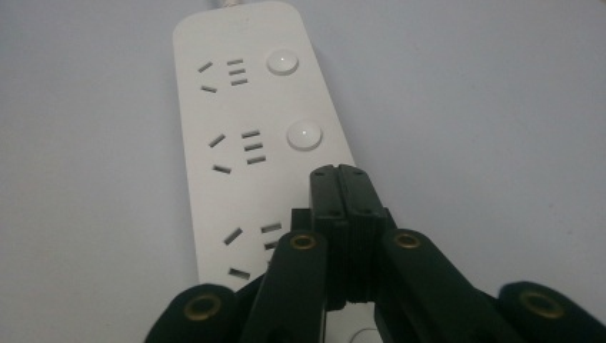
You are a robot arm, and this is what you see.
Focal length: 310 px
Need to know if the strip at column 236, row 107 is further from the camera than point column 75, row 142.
no
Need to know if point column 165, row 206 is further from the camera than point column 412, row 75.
no
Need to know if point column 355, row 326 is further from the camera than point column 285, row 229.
no
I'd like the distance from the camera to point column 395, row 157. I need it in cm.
16.4 centimetres
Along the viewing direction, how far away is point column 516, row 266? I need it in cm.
14.2 centimetres
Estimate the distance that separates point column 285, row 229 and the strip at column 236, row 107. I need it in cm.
5.9 centimetres
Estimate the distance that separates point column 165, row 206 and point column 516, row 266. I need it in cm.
16.8 centimetres
